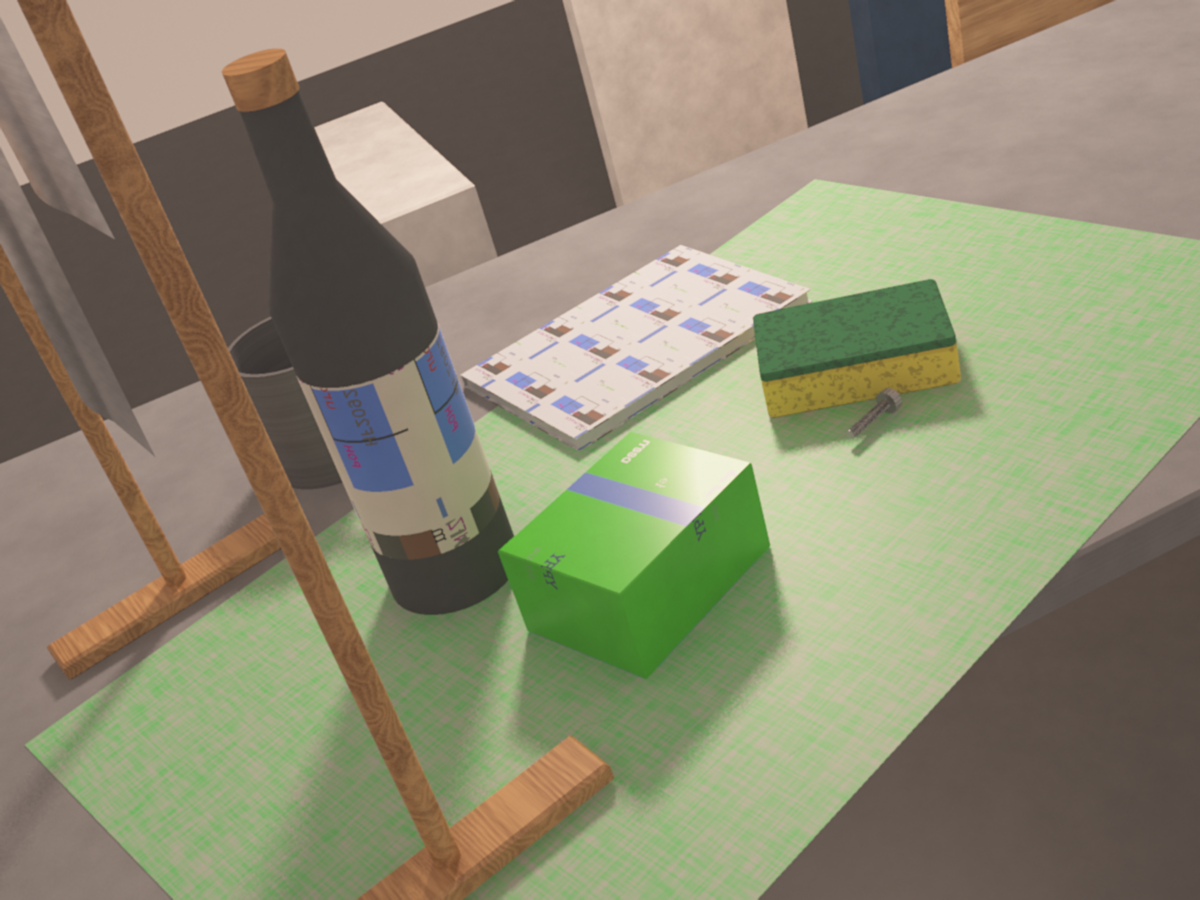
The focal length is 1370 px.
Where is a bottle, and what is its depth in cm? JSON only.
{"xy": [371, 362], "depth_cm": 66.0}
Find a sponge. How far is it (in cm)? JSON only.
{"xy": [855, 348], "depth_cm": 80.3}
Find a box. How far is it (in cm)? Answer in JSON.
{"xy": [637, 551], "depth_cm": 65.9}
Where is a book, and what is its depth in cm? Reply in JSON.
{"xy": [630, 345], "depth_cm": 91.7}
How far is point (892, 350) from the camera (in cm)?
79.3
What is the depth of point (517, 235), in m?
3.428
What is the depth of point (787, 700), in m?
0.633
